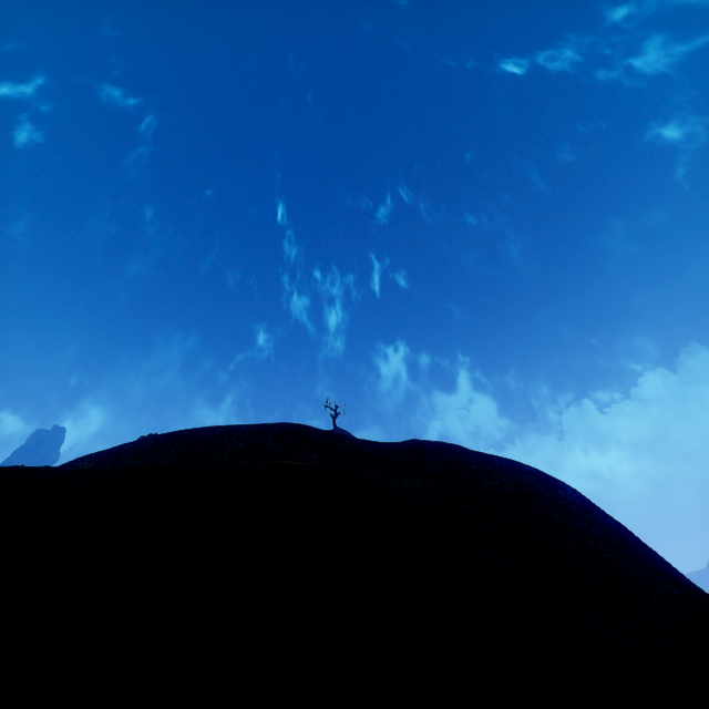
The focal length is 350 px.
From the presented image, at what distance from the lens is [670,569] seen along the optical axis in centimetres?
412

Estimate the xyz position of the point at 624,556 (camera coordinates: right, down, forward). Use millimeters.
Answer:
(2995, 2244, 3936)

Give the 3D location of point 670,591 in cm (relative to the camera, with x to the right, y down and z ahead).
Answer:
(325, 243, 364)

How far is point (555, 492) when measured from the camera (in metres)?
4.92

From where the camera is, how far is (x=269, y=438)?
284 inches

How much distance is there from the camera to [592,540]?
406 cm

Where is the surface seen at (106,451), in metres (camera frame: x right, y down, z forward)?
(-4.82, 1.89, 6.90)

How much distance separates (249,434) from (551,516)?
5.50 meters

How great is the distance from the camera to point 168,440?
680cm

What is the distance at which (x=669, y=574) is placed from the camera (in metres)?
3.98

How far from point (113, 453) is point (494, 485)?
6.66m

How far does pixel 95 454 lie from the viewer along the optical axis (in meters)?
6.96

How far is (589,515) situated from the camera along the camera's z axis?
4547mm

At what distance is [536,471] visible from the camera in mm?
5637
